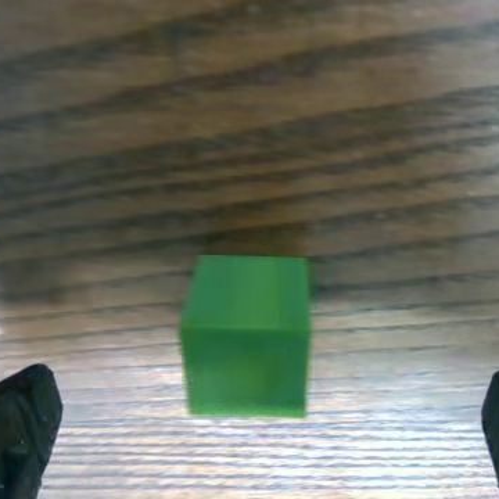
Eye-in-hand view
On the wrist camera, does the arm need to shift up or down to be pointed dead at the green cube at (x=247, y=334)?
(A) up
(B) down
(A) up
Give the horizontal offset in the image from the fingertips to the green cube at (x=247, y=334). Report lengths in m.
0.004 m to the left
